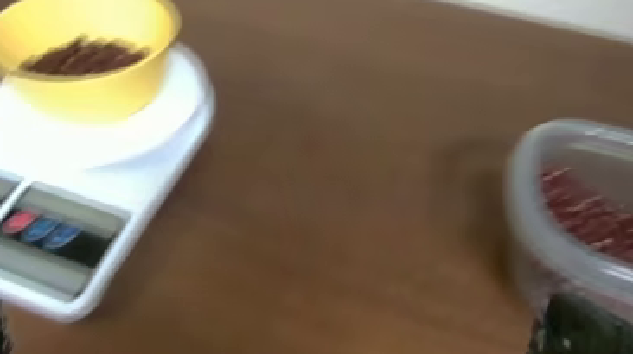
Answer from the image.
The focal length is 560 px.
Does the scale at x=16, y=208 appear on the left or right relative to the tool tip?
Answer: Left.
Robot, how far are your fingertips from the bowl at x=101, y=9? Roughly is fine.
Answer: Roughly 358 millimetres.
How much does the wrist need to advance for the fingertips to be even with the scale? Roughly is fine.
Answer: Roughly 199 millimetres.
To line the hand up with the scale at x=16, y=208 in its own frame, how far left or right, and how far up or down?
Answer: Left: 152 millimetres / down: 116 millimetres.
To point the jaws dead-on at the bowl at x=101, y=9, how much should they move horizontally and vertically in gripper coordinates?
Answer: Left: 130 millimetres / down: 33 millimetres.
